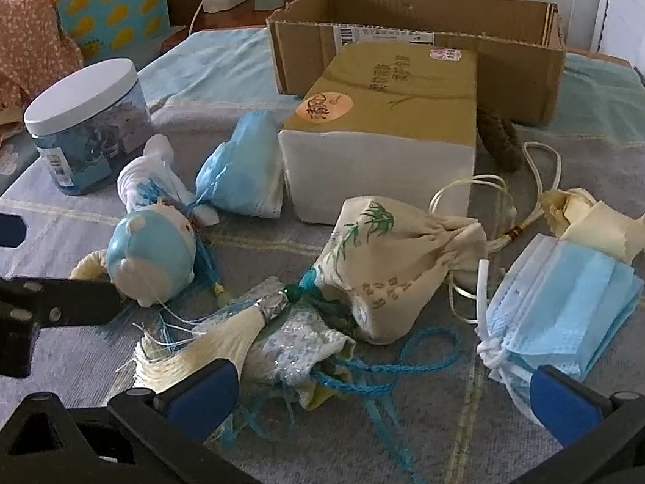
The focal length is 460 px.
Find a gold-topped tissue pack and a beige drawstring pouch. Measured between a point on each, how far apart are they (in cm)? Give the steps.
Gold-topped tissue pack: pixel (390, 128), depth ~ 20.7 cm
Beige drawstring pouch: pixel (395, 263), depth ~ 18.8 cm
Difference across the image ~ 6.3 cm
Depth difference = 20.7 - 18.8 = 1.9 cm
Total distance = sqrt(difference across the image**2 + depth difference**2) = sqrt(6.3**2 + 1.9**2) = 6.6 cm
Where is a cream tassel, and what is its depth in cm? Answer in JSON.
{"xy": [188, 355], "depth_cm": 16.8}
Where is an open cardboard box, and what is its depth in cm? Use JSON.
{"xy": [522, 71], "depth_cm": 28.8}
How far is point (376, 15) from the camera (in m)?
0.408
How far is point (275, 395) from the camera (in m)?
0.168
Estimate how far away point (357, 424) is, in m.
0.170
